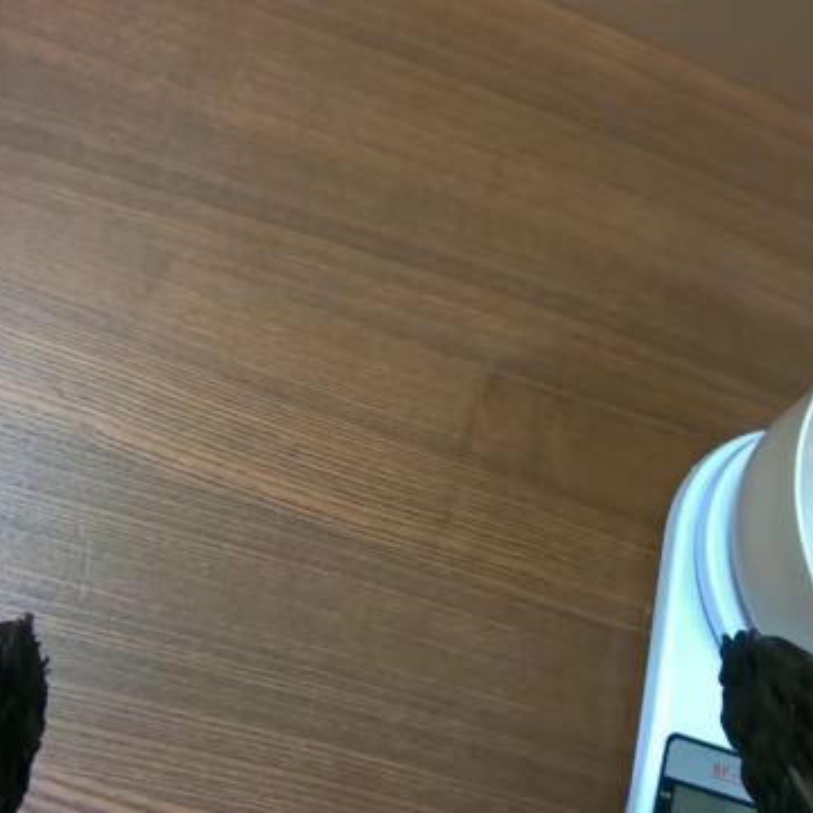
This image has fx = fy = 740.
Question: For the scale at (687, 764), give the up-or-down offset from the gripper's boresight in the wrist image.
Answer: Down: 0.19 m.

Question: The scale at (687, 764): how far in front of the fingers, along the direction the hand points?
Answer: 0.13 m.

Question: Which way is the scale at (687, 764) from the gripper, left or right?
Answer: Right.

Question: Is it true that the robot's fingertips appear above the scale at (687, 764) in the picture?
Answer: Yes.

